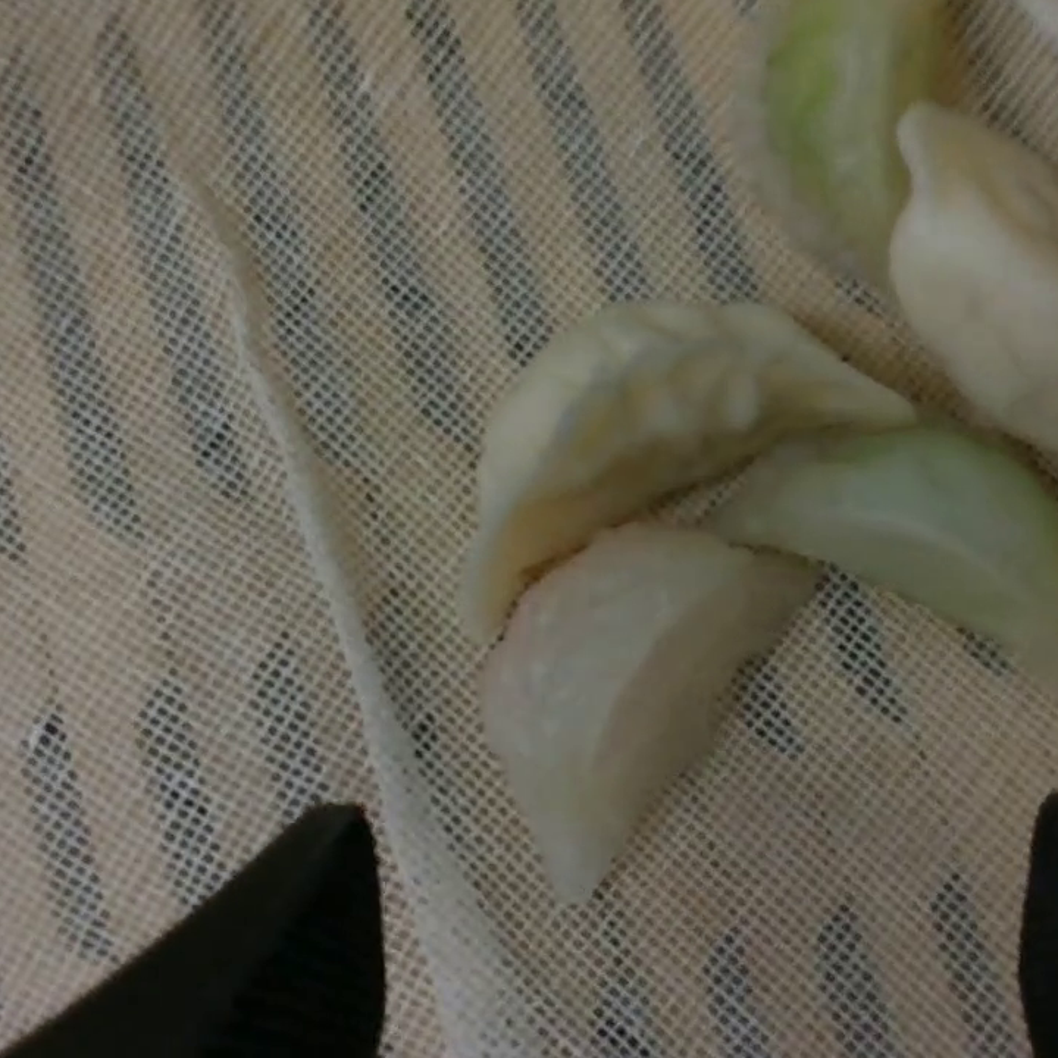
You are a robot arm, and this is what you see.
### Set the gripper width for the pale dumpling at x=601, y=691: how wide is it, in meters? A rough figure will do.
approx. 0.03 m

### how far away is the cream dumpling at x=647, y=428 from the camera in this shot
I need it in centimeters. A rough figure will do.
approx. 15 cm

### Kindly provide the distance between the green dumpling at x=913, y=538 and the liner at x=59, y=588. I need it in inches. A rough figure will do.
approx. 4 in

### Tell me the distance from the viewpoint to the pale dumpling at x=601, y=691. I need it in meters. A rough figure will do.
approx. 0.15 m

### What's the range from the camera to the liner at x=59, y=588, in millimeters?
approx. 158 mm

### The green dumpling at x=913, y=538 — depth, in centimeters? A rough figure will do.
approx. 15 cm

